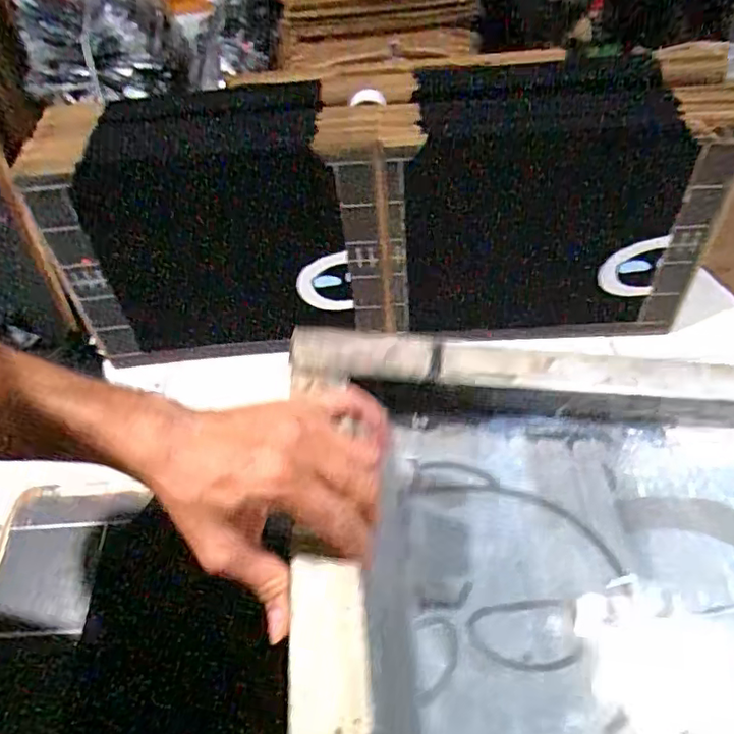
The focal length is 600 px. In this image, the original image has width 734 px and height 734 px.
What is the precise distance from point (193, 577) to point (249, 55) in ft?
4.196

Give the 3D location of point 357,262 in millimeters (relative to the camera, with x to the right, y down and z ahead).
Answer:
(-22, -247, 1444)

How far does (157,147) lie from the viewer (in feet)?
4.914

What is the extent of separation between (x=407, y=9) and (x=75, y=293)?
98.8 cm

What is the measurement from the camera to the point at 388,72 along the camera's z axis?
1346 mm

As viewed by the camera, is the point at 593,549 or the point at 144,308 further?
the point at 144,308

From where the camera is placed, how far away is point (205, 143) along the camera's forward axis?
1.483 meters

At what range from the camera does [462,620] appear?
372 mm

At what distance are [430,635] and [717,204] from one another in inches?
53.81

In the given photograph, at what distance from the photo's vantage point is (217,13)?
4.652 feet

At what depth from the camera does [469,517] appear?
41.7 centimetres

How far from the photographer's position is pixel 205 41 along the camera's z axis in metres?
1.449

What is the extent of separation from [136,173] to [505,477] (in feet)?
4.597

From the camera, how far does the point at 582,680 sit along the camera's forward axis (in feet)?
1.188

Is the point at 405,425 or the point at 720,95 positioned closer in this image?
the point at 405,425

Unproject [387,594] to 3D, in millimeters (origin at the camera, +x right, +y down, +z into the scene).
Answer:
(13, 142, 373)

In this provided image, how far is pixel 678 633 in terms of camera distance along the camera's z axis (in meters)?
0.393

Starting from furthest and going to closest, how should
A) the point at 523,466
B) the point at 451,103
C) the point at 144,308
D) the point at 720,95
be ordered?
the point at 144,308
the point at 451,103
the point at 720,95
the point at 523,466

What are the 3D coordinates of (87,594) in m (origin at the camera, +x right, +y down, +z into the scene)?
(-0.261, 0.212, 0.551)

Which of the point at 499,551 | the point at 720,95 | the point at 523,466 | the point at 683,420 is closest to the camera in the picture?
the point at 499,551

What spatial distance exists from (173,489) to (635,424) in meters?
0.365

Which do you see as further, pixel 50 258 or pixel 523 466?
pixel 50 258

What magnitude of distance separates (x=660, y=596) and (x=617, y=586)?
0.030m
